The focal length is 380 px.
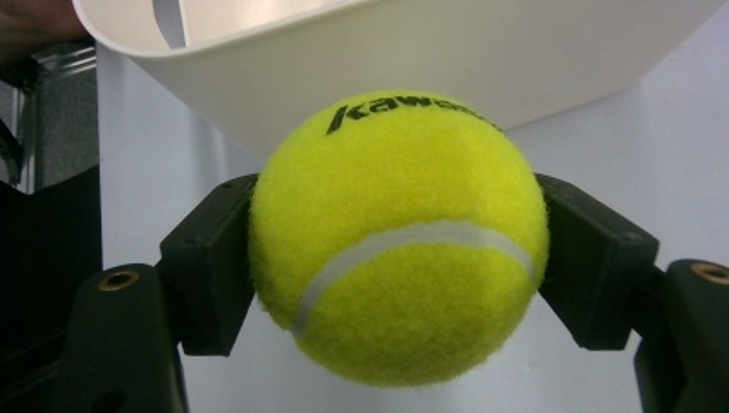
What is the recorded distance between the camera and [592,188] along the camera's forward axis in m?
0.218

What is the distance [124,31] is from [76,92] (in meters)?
1.429

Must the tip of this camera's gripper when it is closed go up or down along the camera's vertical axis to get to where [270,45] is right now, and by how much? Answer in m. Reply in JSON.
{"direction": "up", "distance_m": 0.051}

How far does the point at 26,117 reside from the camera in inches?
47.61

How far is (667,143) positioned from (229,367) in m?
0.291

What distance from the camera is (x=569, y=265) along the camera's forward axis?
0.082m

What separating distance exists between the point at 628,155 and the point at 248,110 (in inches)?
8.48

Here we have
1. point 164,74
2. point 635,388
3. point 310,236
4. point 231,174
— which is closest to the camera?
point 310,236

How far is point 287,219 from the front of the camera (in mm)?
73

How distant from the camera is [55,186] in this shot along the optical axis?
419 millimetres

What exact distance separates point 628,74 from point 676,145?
0.058 meters

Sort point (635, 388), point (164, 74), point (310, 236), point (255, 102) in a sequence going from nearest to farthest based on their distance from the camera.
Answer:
1. point (310, 236)
2. point (164, 74)
3. point (255, 102)
4. point (635, 388)

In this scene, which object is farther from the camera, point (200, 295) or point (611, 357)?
point (611, 357)

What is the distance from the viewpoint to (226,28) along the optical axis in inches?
9.23

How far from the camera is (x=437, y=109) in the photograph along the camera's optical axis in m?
0.079

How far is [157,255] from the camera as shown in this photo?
0.817ft

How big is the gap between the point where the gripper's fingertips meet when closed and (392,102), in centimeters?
4.3

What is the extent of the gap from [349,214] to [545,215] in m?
0.045

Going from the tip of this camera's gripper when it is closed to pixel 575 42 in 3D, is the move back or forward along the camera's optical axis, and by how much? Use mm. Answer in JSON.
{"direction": "forward", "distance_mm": 35}

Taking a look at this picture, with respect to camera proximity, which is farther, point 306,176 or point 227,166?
point 227,166

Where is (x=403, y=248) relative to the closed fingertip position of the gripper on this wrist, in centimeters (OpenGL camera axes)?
(-0.2, -0.1, 4.6)

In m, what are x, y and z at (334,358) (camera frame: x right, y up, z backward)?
(-0.006, -0.030, -0.074)

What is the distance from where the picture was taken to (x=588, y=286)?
7.6 centimetres

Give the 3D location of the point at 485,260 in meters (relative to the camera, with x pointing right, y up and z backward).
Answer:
(0.022, -0.010, -0.068)

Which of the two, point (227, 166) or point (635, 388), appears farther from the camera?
point (227, 166)

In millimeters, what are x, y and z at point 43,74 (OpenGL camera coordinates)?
(-1088, 446, -1262)

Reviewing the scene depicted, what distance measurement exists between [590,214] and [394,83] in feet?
0.288
